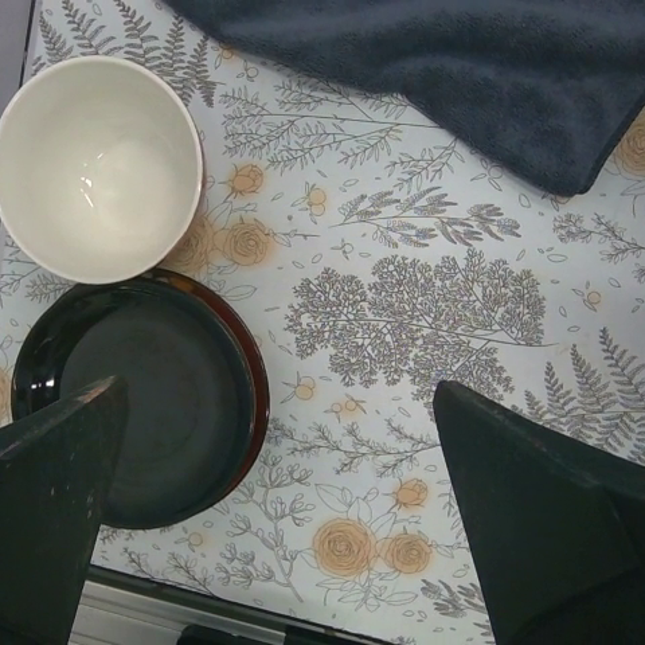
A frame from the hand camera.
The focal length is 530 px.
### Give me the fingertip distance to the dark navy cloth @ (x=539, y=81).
257 millimeters

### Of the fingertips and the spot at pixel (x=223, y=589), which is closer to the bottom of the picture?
the spot at pixel (x=223, y=589)

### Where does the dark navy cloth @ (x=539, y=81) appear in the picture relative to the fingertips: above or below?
above

